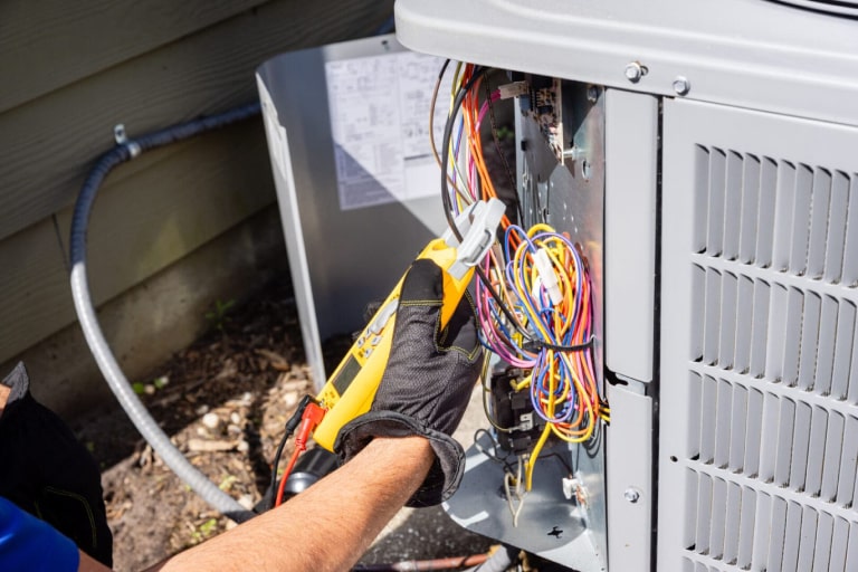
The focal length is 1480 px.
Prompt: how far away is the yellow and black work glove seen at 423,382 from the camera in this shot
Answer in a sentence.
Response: The range from the camera to the yellow and black work glove seen at 423,382 is 1.26 metres.

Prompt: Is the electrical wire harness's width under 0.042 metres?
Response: No.

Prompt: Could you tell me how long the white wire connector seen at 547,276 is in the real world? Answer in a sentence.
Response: The object referred to as the white wire connector seen at 547,276 is roughly 0.05 metres long.

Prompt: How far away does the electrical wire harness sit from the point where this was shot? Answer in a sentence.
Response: The electrical wire harness lies at roughly 1.27 metres from the camera.

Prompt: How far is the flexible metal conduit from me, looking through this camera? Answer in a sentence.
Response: Seen from the camera, the flexible metal conduit lies at a depth of 1.62 metres.

